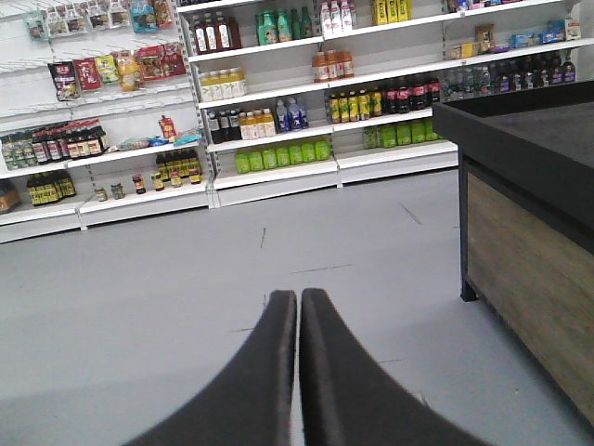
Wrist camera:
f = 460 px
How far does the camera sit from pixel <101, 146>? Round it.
Depth: 3.2 m.
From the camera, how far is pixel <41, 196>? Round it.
About 3.4 m from the camera.
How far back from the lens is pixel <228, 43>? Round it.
Close to 3.0 m.
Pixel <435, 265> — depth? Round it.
It's about 2.0 m away.
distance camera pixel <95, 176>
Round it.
3.5 m from the camera.
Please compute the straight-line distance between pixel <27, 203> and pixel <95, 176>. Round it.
Best guess: 0.6 m.
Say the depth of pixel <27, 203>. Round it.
Roughly 3.5 m.
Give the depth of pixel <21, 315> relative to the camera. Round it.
It's roughly 2.2 m from the lens.
